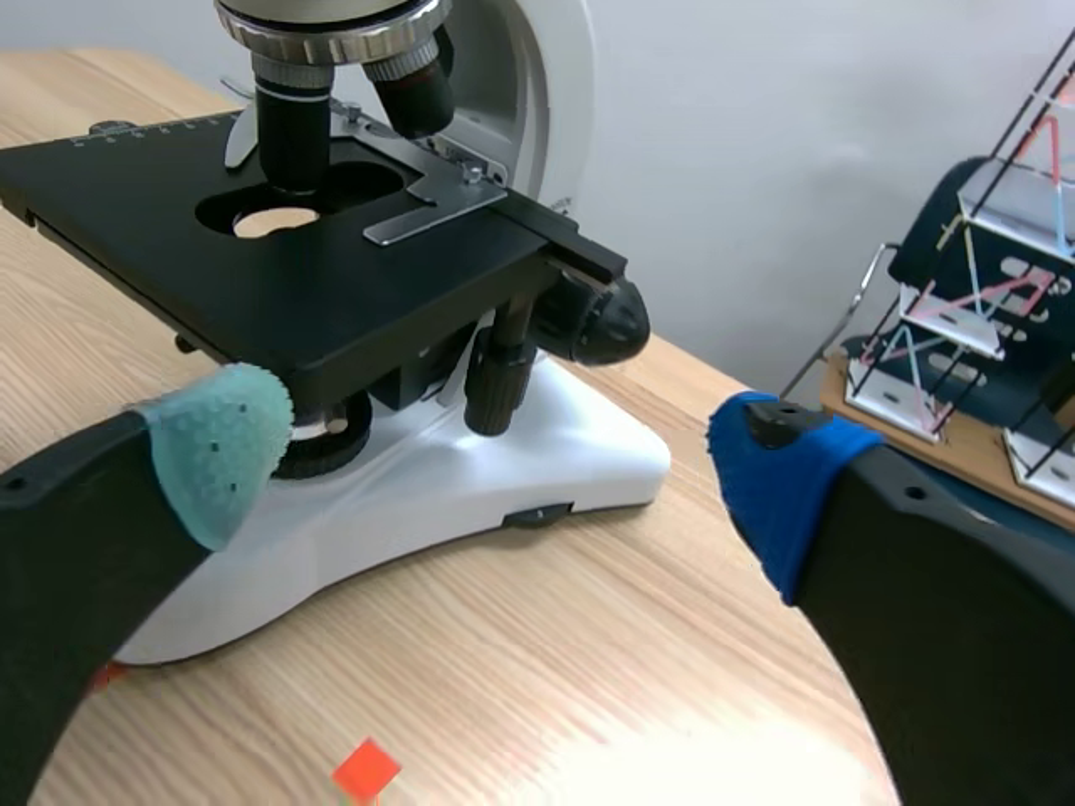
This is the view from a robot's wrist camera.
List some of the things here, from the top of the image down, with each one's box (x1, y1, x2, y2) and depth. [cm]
white and black microscope: [0, 0, 670, 665], 21.4 cm
orange square sticker: [91, 663, 126, 693], 27.0 cm
orange square sticker: [333, 739, 401, 803], 26.5 cm

